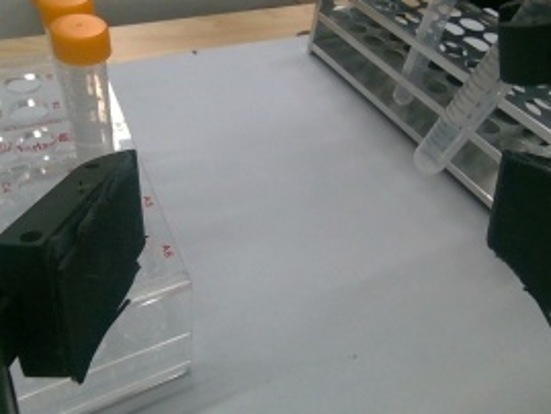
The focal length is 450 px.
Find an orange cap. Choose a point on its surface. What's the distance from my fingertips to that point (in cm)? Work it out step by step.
Where the fingertips would meet: at (309, 176), depth ≈ 11.2 cm
Orange cap: at (78, 29), depth ≈ 16.2 cm
Ahead = object depth - fingertip depth = 16.2 - 11.2 = 5.0 cm
Right of the fingertips ≈ -8.0 cm
Down from the fingertips ≈ -5.3 cm
Total distance = sqrt(ahead^2 + right^2 + down^2) = sqrt(5.0^2 + (-8.0)^2 + (-5.3)^2) = 10.8 cm
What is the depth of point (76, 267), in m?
0.070
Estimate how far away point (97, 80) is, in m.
0.174
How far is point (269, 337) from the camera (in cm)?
21.3
